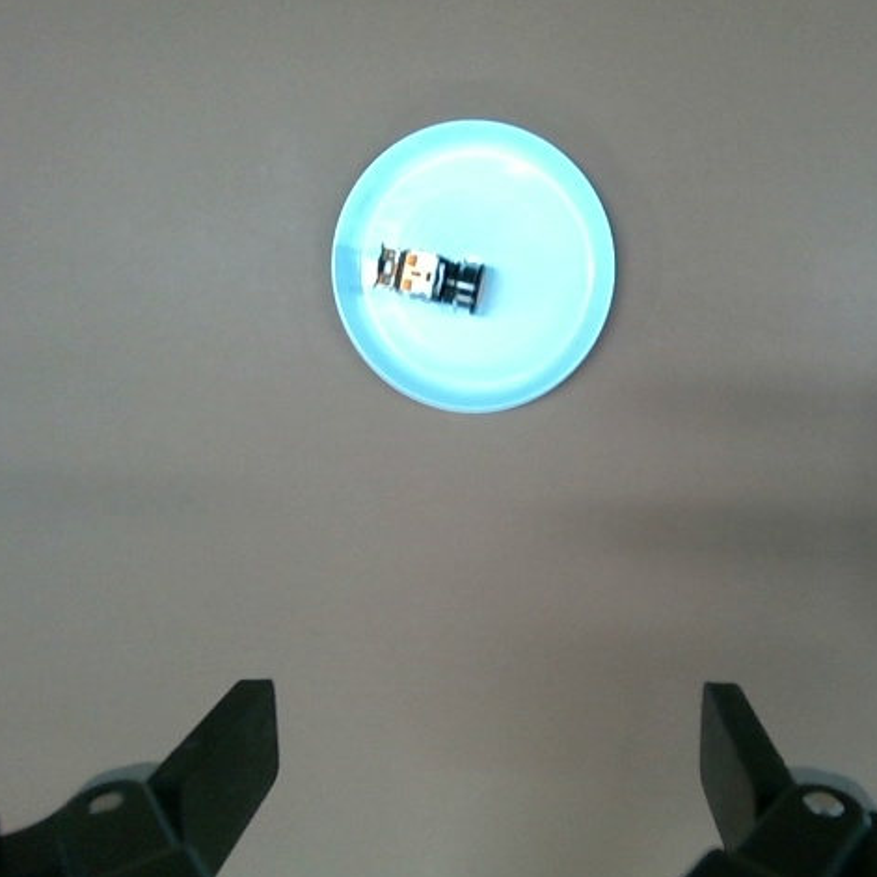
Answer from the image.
Is the width of the light blue plate seen at <503, 349> over 10 centimetres?
Answer: Yes.
Looking through the camera, how would the orange switch seen at <425, 280> have to move, left/right, up/down and forward/back, to end up at the light blue plate seen at <503, 349>? A rough figure will do.
Answer: Right 5 centimetres, down 4 centimetres, forward 4 centimetres.
